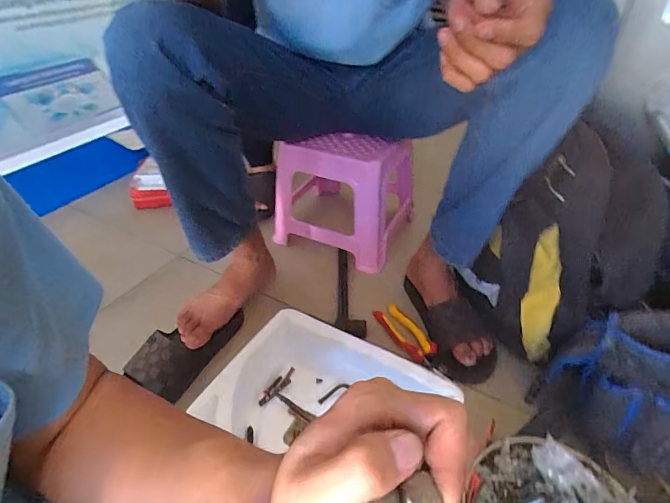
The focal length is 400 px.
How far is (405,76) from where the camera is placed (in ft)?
2.31

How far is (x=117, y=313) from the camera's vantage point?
2.547 feet

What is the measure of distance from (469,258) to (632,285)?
229 mm

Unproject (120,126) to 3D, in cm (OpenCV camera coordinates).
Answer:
(-61.2, -35.7, 115.1)

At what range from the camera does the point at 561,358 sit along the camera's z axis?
62.2 centimetres

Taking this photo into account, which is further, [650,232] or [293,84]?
[293,84]

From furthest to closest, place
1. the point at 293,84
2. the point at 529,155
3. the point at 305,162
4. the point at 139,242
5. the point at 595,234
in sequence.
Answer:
the point at 139,242, the point at 305,162, the point at 293,84, the point at 529,155, the point at 595,234

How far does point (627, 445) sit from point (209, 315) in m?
0.67

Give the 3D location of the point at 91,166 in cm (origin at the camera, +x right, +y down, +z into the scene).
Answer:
(-73.5, -25.6, 121.7)

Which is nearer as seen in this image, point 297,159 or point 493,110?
point 493,110

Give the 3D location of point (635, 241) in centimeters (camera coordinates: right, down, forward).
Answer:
(38.9, -1.3, 52.1)

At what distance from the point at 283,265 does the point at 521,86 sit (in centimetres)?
66.6

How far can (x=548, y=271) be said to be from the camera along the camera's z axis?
23.79 inches

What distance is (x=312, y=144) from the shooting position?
2.921 feet

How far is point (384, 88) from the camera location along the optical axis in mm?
742

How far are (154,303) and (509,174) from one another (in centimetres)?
68.7

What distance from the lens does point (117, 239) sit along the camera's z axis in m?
0.98

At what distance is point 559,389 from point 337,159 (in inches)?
22.24

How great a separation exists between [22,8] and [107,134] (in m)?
0.40

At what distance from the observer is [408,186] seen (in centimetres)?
105.1

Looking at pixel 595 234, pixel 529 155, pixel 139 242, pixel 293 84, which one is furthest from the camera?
pixel 139 242

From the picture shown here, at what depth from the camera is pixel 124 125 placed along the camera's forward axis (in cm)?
115.9
